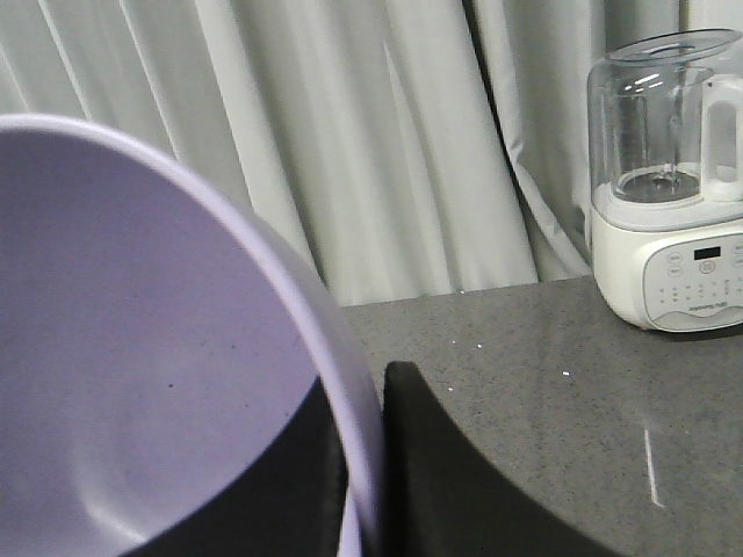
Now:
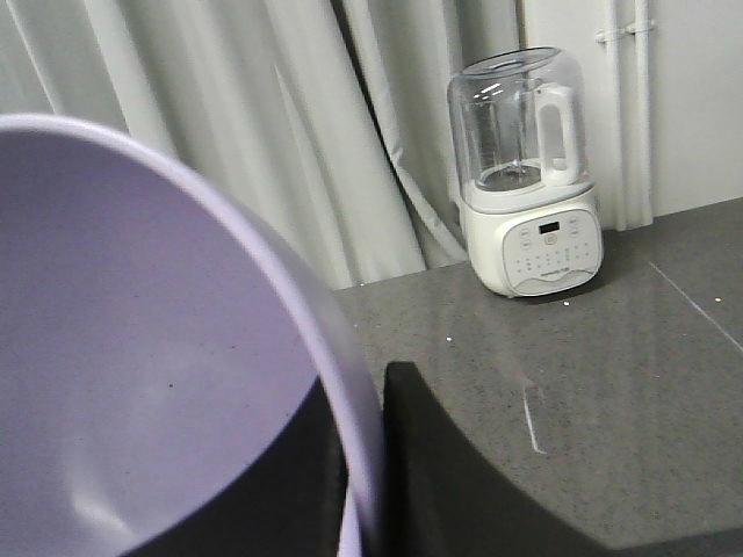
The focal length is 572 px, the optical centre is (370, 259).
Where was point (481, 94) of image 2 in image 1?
[634, 86]
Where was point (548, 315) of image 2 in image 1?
[693, 356]
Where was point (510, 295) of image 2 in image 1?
[645, 327]
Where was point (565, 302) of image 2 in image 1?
[717, 343]
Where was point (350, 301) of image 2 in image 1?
[447, 310]
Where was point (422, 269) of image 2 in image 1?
[533, 281]
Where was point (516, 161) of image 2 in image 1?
[667, 166]
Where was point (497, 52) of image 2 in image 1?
[651, 34]
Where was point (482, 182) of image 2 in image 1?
[621, 189]
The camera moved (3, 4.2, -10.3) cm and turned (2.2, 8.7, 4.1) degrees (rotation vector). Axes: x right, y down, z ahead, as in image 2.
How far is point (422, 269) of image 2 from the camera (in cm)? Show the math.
Same point in image 1: (533, 281)
Lens distortion: small
With the camera's turn undone = (533, 281) rotated by (-2.2, -8.7, -4.1) degrees = (444, 294)
Shift in y = 294 - 269 = 25 px
Pixels from centre = 294 - 259 = 35 px
Depth = (focal length × move down - pixels from centre × move ahead) / shift = (572 × 4.2 - 35 × (-10.3)) / 25 = (2402.4 - (-360.5)) / 25 = 2762.9 / 25 = 110.5 cm
